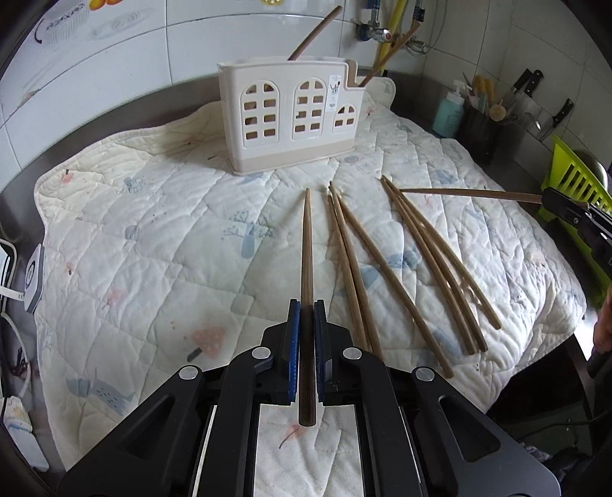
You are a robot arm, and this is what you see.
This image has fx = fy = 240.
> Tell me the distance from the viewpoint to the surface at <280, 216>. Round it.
24 cm
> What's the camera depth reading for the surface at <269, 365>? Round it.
8 cm
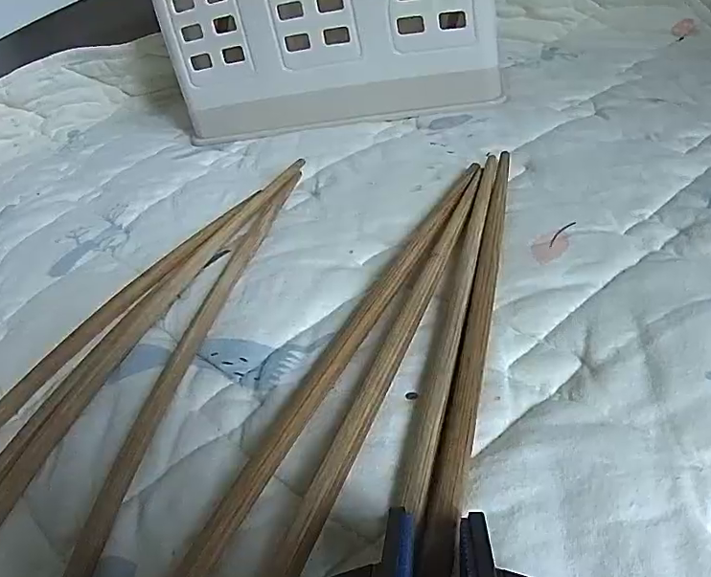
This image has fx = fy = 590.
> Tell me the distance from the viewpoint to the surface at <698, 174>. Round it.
22 cm
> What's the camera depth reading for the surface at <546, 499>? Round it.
13 cm
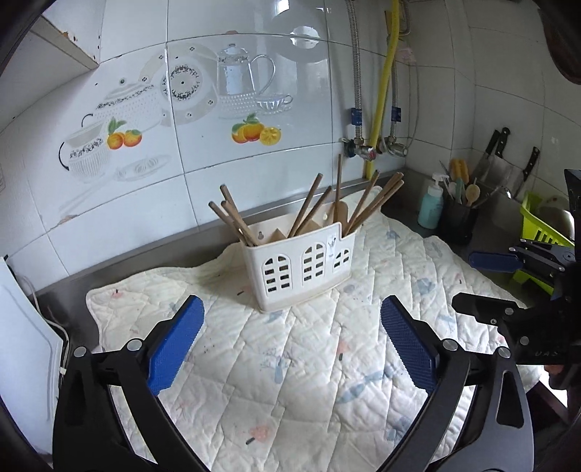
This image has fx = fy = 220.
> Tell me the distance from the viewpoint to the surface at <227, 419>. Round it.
21 cm
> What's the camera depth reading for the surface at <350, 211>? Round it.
56 cm
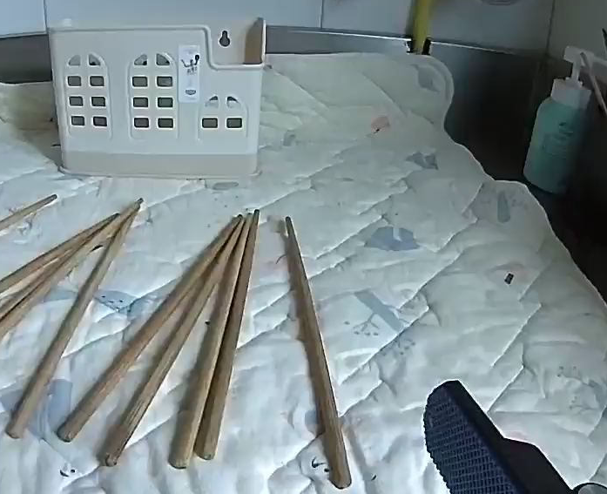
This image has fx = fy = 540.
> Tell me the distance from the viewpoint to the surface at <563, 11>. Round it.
61 cm
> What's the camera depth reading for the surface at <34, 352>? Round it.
28 cm
